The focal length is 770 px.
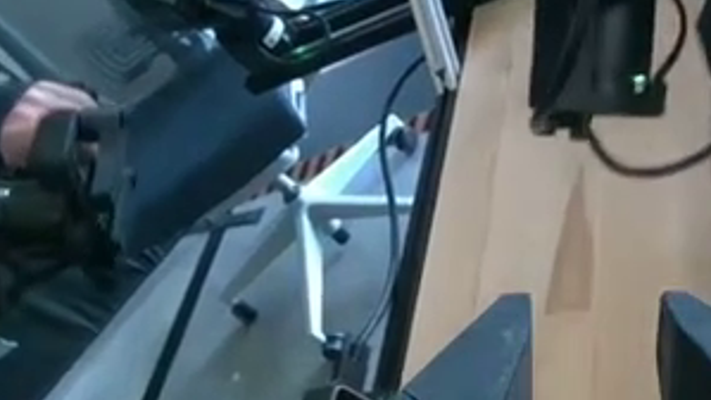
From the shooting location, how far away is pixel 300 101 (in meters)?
1.659

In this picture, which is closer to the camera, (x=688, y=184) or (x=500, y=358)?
(x=500, y=358)

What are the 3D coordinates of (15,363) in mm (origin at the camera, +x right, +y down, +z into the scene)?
(-881, 435, 2314)

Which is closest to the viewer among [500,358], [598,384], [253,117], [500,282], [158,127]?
[500,358]

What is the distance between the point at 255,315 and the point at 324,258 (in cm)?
23.6

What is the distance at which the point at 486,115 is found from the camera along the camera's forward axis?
0.618 metres

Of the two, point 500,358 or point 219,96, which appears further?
point 219,96

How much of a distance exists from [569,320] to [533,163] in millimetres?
142

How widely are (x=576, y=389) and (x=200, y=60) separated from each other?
159.4 cm

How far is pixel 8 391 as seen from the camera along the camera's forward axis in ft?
7.589

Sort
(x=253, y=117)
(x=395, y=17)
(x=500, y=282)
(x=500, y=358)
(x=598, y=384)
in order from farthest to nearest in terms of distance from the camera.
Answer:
(x=253, y=117), (x=395, y=17), (x=500, y=282), (x=598, y=384), (x=500, y=358)

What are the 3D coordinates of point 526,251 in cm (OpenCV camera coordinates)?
(11.4, 3.4, 50.1)

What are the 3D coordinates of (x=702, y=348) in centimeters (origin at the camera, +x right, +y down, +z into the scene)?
(3.8, 1.6, 7.9)

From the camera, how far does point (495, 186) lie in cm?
55.8

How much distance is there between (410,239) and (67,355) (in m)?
2.028

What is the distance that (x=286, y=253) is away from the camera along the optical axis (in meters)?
2.136

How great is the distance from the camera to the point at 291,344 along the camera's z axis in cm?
190.4

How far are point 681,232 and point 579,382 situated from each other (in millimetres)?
108

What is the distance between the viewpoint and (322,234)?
200.6 centimetres

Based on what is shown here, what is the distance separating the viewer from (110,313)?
2465 millimetres

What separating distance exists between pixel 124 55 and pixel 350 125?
0.583 meters

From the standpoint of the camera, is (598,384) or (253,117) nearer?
(598,384)

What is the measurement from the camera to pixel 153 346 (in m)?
2.277
